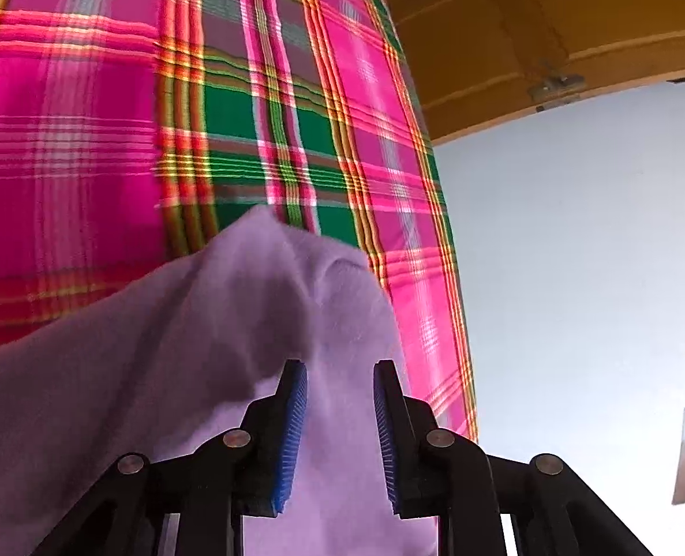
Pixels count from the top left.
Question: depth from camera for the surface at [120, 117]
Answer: 0.134 m

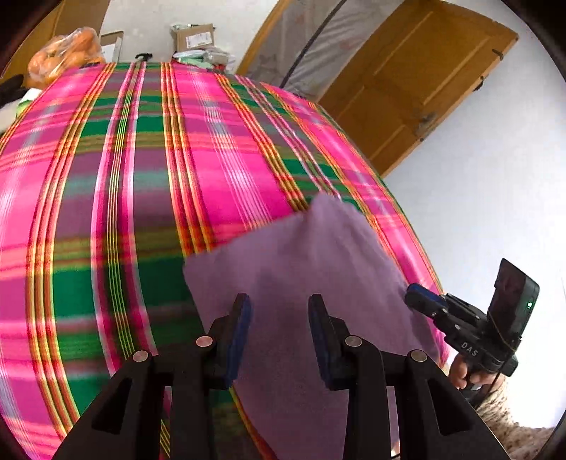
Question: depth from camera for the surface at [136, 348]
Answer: 0.105 m

